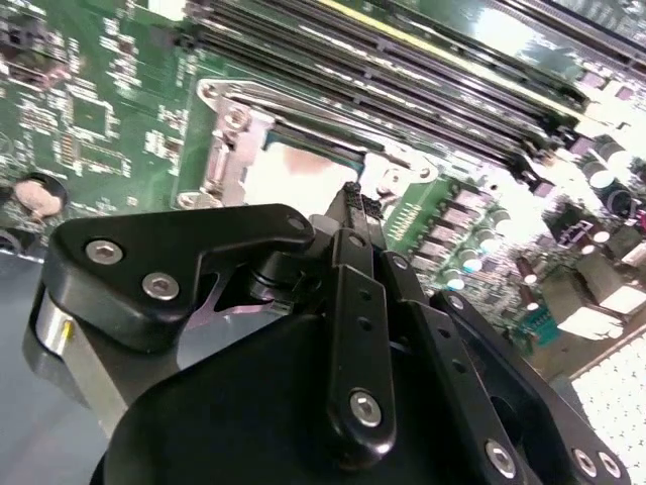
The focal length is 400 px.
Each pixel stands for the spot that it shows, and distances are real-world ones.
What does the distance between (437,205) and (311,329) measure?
0.120m

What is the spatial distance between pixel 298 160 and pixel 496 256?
11.2 centimetres

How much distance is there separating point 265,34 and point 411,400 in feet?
0.407

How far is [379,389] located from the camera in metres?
0.067

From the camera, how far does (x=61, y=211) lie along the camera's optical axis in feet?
0.642

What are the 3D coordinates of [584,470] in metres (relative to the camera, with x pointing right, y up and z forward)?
(0.049, -0.043, 0.074)

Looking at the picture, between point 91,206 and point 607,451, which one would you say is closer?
point 607,451

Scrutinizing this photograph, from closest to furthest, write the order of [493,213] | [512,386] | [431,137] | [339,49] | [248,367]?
[248,367], [512,386], [339,49], [431,137], [493,213]

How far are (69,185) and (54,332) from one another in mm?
139

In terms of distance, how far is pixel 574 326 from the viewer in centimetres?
18.9

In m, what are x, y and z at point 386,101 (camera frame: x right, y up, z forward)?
(0.025, 0.053, 0.151)

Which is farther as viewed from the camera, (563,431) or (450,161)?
(450,161)

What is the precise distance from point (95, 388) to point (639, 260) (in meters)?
0.214

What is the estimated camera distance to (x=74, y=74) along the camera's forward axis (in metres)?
0.153

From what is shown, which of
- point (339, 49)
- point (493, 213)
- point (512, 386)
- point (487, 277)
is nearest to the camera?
point (512, 386)

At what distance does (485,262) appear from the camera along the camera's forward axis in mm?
204

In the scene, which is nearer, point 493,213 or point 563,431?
point 563,431

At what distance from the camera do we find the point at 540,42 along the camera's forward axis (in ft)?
0.446

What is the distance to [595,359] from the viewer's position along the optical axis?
0.639 ft

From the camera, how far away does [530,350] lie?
0.230 m

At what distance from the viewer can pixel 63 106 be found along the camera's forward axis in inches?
6.37

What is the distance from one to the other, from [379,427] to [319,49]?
125 mm

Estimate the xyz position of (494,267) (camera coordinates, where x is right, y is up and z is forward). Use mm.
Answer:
(89, -14, 205)
